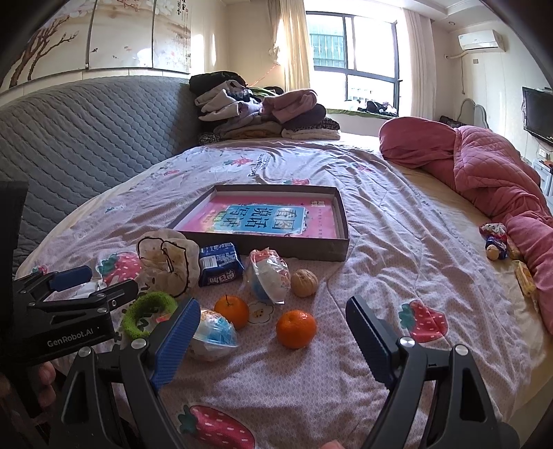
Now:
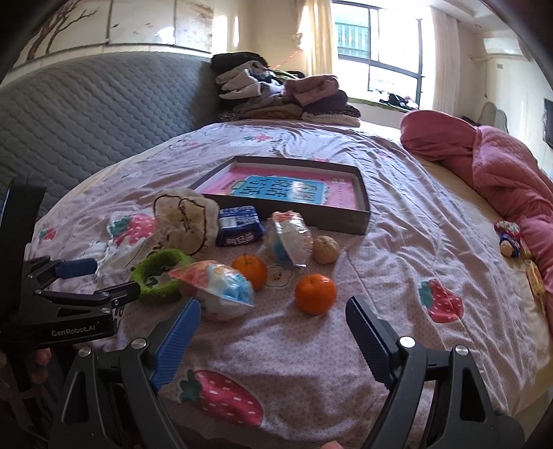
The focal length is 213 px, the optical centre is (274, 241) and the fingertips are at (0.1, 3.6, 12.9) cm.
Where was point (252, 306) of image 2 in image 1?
[235, 346]
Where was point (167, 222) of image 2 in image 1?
[151, 265]
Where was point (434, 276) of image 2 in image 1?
[415, 296]
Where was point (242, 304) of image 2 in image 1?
[226, 346]
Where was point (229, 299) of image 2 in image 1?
[213, 343]
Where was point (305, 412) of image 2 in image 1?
[293, 437]
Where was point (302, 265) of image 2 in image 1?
[281, 302]
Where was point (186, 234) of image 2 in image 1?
[170, 276]
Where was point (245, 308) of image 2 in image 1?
[229, 349]
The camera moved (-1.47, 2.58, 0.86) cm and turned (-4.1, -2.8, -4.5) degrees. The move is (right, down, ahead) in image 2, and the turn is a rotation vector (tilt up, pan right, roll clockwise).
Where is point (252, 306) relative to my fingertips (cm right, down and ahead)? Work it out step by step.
Match in image 1: (235, 346)
Lens distortion: too large to triangulate
Estimated depth ≈ 17.3 cm
Right of the camera ≈ -1.9 cm
Down from the camera ≈ 5.4 cm
Offset = (right, down, depth) − fingertips = (-1.9, 5.4, 17.3) − (0.1, 3.6, 12.9) = (-2.0, 1.8, 4.4) cm
Is that point where the fingertips would close? no
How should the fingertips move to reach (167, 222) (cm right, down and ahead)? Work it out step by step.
Match in image 1: (151, 265)
Lens distortion: too large to triangulate
Estimated depth ≈ 24.9 cm
Right of the camera ≈ -13.9 cm
Down from the camera ≈ -2.5 cm
Offset = (right, down, depth) − fingertips = (-13.9, -2.5, 24.9) − (0.1, 3.6, 12.9) = (-14.0, -6.1, 12.0) cm
Is that point where the fingertips would close? no
